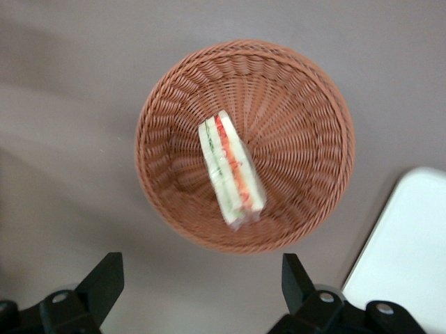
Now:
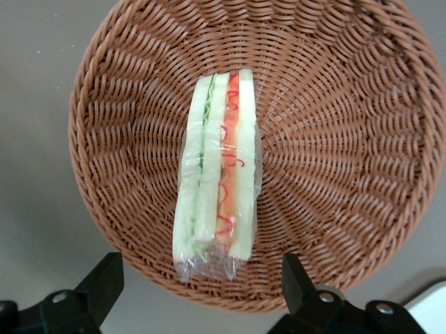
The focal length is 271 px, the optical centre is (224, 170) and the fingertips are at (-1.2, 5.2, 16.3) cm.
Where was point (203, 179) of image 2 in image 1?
[225, 180]
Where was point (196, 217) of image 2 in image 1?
[229, 199]
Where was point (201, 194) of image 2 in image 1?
[226, 188]
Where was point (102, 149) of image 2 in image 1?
[162, 188]
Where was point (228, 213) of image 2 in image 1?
[244, 191]
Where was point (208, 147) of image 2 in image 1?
[220, 163]
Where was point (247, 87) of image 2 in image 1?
[226, 121]
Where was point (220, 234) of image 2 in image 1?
[244, 202]
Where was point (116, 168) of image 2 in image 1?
[173, 196]
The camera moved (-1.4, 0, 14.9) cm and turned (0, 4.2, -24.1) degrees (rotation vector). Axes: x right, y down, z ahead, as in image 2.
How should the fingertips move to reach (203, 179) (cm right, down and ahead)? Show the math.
In image 1: (225, 180)
Lens distortion: small
Corrected for the turn = (225, 180) rotated by (0, -4.2, 24.1) degrees = (201, 175)
Parallax in y = 175 - 179 = -4 px, too small to triangulate
Depth ≈ 16.9 cm
Right of the camera = (x - centre x) × depth / focal length = (203 - 224) × 16.9 / 271 = -1.3 cm
Down from the camera = (y - centre y) × depth / focal length = (179 - 170) × 16.9 / 271 = 0.6 cm
Offset = (right, down, depth) - fingertips = (-1.3, 0.6, 16.9) - (-1.2, 5.2, 16.3) = (-0.1, -4.6, 0.6) cm
Between the fingers? no
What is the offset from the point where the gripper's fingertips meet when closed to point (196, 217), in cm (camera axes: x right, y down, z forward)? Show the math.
In image 1: (229, 199)
Lens distortion: small
Corrected for the turn = (229, 199) rotated by (0, -4.2, 24.1) degrees = (197, 194)
Parallax in y = 194 - 217 = -23 px
Pixels from centre = 194 - 170 = 24 px
Depth = (focal length × move down - pixels from centre × move ahead) / parallax = (271 × 0 - 24 × 14.9) / (-23) = (0 - 357.6) / (-23) = -357.6 / (-23) = 15.5 cm
Right of the camera = (x - centre x) × depth / focal length = (196 - 224) × 15.5 / 271 = -1.6 cm
Down from the camera = (y - centre y) × depth / focal length = (217 - 170) × 15.5 / 271 = 2.7 cm
Offset = (right, down, depth) - fingertips = (-1.6, 2.7, 15.5) - (-1.2, 5.2, 16.3) = (-0.4, -2.5, -0.8) cm
Between the fingers? no
